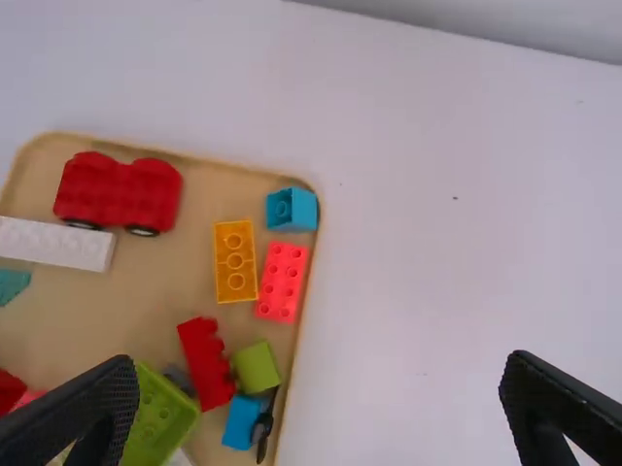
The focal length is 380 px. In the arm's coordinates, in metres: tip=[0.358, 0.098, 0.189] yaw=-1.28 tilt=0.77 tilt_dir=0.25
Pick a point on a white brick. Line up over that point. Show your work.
White brick: at (55, 245)
Spot straight below the gripper: (311, 363)
Error right in the picture ≈ -0.208 m
Error up in the picture ≈ 0.092 m
Picture right, in the arm's axes = (cos(yaw), sin(yaw)) = (cos(-1.28), sin(-1.28)) = (0.287, -0.958)
Picture up, in the arm's axes = (-sin(yaw), cos(yaw)) = (0.958, 0.287)
Move = error right × picture right + error up × picture up = -0.208 × (0.287, -0.958) + 0.092 × (0.958, 0.287) = (0.028, 0.226) m
Target = tip + move = (0.358, 0.098) + (0.028, 0.226) = (0.386, 0.324) m
Distance to move = √(0.028² + 0.226²) = 0.228 m
Already lined up (within 0.02 m)? 0.228 ≥ 0.02, so no
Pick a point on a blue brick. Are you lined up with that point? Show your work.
Blue brick: at (292, 211)
Spot straight below the gripper: (311, 363)
Error right in the picture ≈ -0.016 m
Error up in the picture ≈ 0.117 m
Picture right, in the arm's axes = (cos(yaw), sin(yaw)) = (cos(-1.28), sin(-1.28)) = (0.287, -0.958)
Picture up, in the arm's axes = (-sin(yaw), cos(yaw)) = (0.958, 0.287)
Move = error right × picture right + error up × picture up = -0.016 × (0.287, -0.958) + 0.117 × (0.958, 0.287) = (0.107, 0.049) m
Target = tip + move = (0.358, 0.098) + (0.107, 0.049) = (0.465, 0.147) m
Distance to move = √(0.107² + 0.049²) = 0.118 m
Lined up (within 0.02 m)? 0.118 ≥ 0.02, so no
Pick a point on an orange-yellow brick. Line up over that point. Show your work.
Orange-yellow brick: at (234, 261)
Spot straight below the gripper: (311, 363)
Error right in the picture ≈ -0.062 m
Error up in the picture ≈ 0.077 m
Picture right, in the arm's axes = (cos(yaw), sin(yaw)) = (cos(-1.28), sin(-1.28)) = (0.287, -0.958)
Picture up, in the arm's axes = (-sin(yaw), cos(yaw)) = (0.958, 0.287)
Move = error right × picture right + error up × picture up = -0.062 × (0.287, -0.958) + 0.077 × (0.958, 0.287) = (0.056, 0.081) m
Target = tip + move = (0.358, 0.098) + (0.056, 0.081) = (0.414, 0.179) m
Distance to move = √(0.056² + 0.081²) = 0.098 m
Already lined up (within 0.02 m)? 0.098 ≥ 0.02, so no
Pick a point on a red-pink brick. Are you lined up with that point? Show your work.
Red-pink brick: at (282, 282)
Spot straight below the gripper: (311, 363)
Error right in the picture ≈ -0.024 m
Error up in the picture ≈ 0.063 m
Picture right, in the arm's axes = (cos(yaw), sin(yaw)) = (cos(-1.28), sin(-1.28)) = (0.287, -0.958)
Picture up, in the arm's axes = (-sin(yaw), cos(yaw)) = (0.958, 0.287)
Move = error right × picture right + error up × picture up = -0.024 × (0.287, -0.958) + 0.063 × (0.958, 0.287) = (0.053, 0.041) m
Target = tip + move = (0.358, 0.098) + (0.053, 0.041) = (0.411, 0.139) m
Distance to move = √(0.053² + 0.041²) = 0.067 m
Lined up (within 0.02 m)? 0.067 ≥ 0.02, so no
